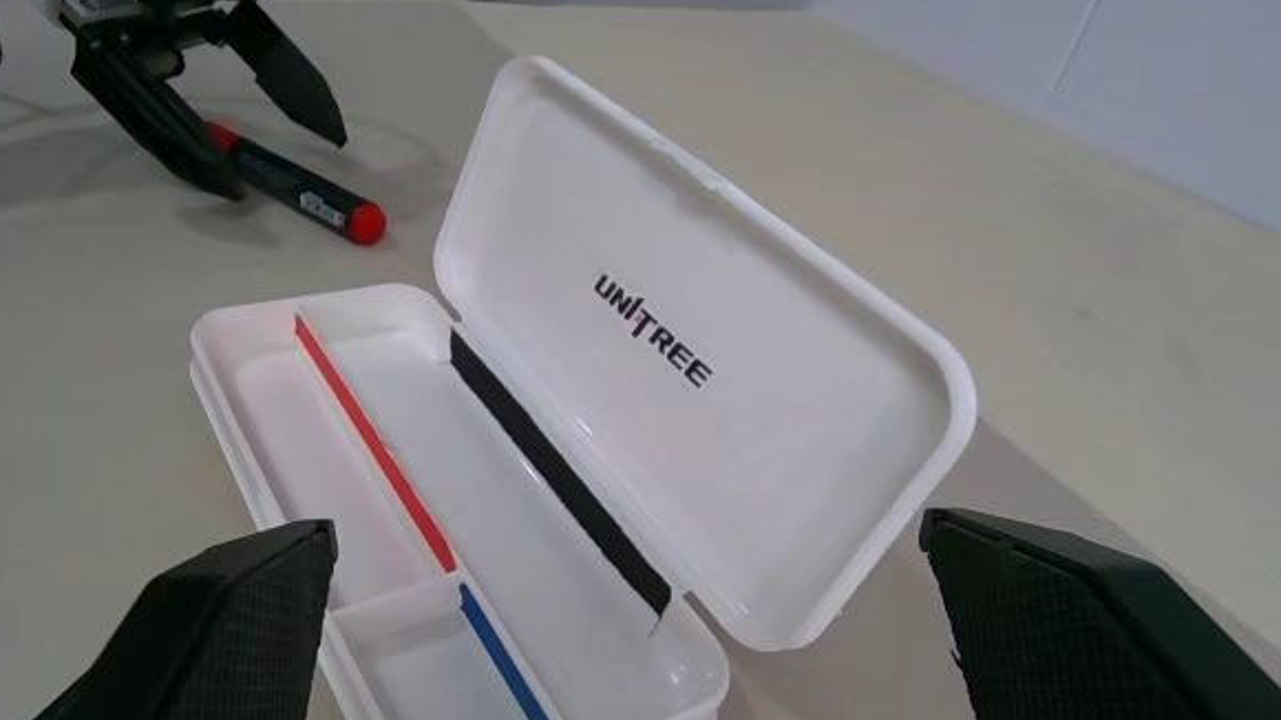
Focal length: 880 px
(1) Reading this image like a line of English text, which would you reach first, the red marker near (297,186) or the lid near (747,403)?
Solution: The red marker
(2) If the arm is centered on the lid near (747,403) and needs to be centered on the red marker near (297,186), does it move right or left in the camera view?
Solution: Left
